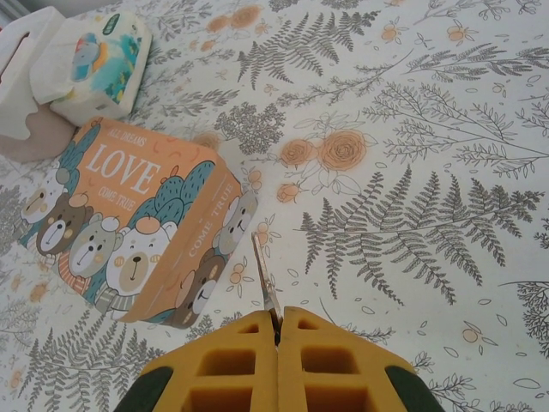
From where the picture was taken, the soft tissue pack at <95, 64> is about 0.401 m away.
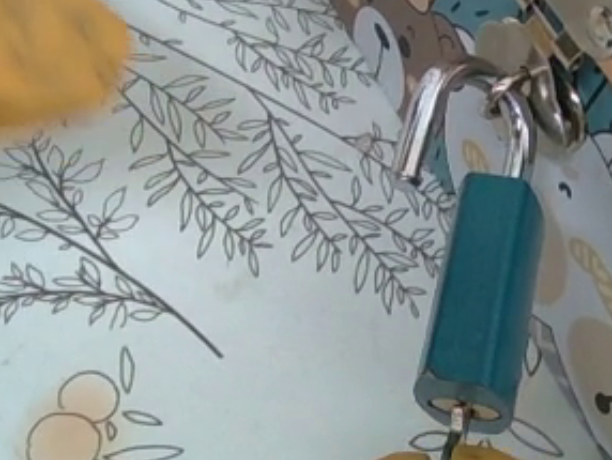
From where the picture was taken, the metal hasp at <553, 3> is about 0.100 m away.
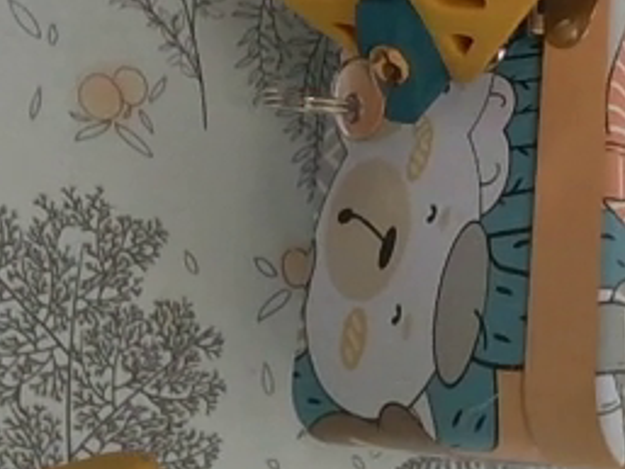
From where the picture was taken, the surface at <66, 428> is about 0.205 m away.
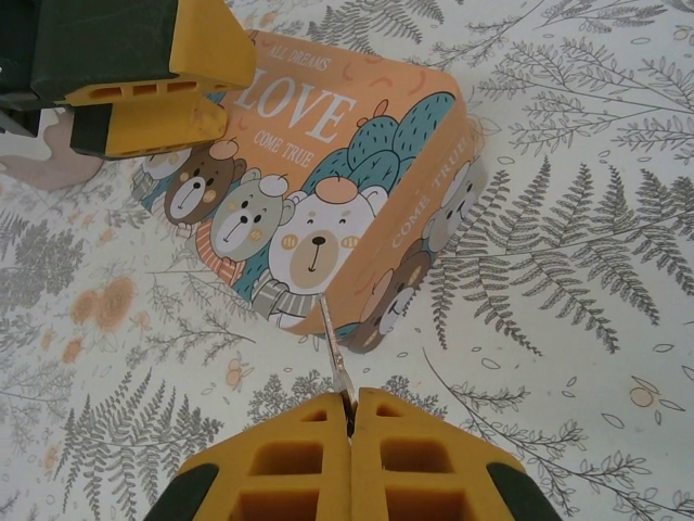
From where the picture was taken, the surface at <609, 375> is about 0.175 m away.
